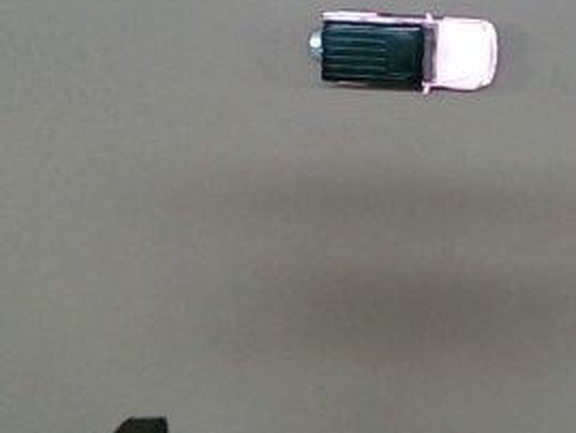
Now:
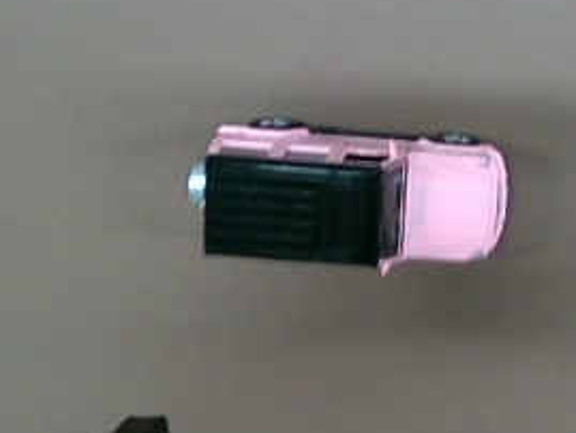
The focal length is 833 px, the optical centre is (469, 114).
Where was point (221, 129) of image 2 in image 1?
[325, 13]
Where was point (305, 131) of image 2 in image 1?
[374, 14]
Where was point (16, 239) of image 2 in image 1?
[195, 90]
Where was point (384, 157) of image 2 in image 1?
[424, 23]
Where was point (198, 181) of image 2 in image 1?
[315, 40]
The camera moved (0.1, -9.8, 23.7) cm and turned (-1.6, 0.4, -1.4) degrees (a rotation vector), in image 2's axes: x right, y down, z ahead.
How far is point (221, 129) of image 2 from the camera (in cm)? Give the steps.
In image 1: (325, 13)
Lens distortion: small
Without the rotation = (325, 13) rotated by (1.6, -0.4, 1.4) degrees = (321, -14)
Shift in y = -14 - 129 = -143 px
Pixels from centre = -14 - 114 = -128 px
Depth = (focal length × move down - pixels from centre × move ahead) / shift = (833 × (-9.8) - (-128) × 23.7) / (-143) = (-8163.4 - (-3033.6)) / (-143) = -5129.8 / (-143) = 35.9 cm
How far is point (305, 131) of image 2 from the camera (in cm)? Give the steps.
In image 1: (374, 14)
Lens distortion: small
Without the rotation = (374, 14) rotated by (1.6, -0.4, 1.4) degrees = (371, -12)
Shift in y = -12 - 131 = -143 px
Pixels from centre = -12 - 114 = -126 px
Depth = (focal length × move down - pixels from centre × move ahead) / shift = (833 × (-9.8) - (-126) × 23.7) / (-143) = (-8163.4 - (-2986.2)) / (-143) = -5177.2 / (-143) = 36.2 cm
